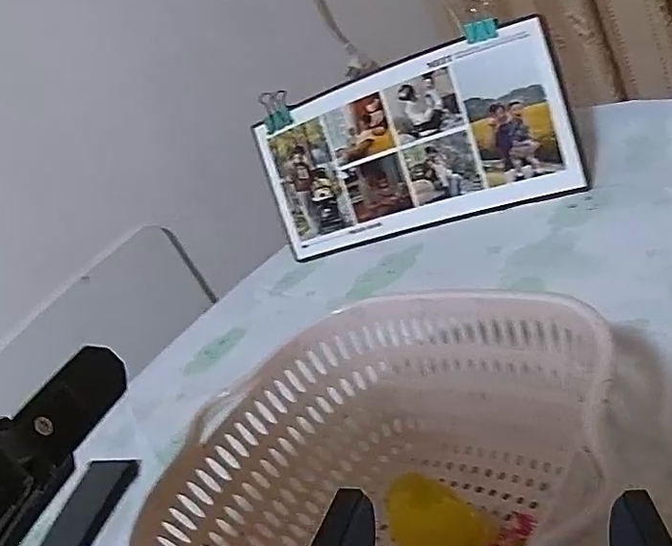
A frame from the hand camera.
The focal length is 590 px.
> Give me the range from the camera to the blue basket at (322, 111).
blue basket not found
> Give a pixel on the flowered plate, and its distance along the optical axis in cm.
no flowered plate in view
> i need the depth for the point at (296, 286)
53.1 cm
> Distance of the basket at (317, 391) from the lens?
27.4 cm
